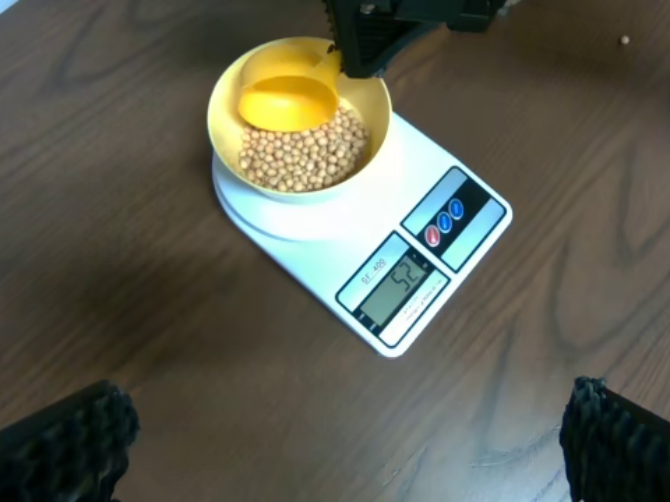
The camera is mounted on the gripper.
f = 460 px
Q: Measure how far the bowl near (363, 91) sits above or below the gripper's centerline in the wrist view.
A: Up: 3.4 centimetres
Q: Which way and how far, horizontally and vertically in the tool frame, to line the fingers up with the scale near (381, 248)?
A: Right: 2.1 centimetres and down: 7.0 centimetres
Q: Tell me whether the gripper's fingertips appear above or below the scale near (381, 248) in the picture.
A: Below
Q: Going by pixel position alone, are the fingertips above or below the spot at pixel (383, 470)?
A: Above
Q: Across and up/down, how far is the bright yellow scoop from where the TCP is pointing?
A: Left: 4.1 centimetres and up: 4.7 centimetres
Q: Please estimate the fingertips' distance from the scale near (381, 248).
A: 23.6 centimetres
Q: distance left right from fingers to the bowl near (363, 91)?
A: Right: 0.7 centimetres
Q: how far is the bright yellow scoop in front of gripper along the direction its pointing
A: 23.7 centimetres
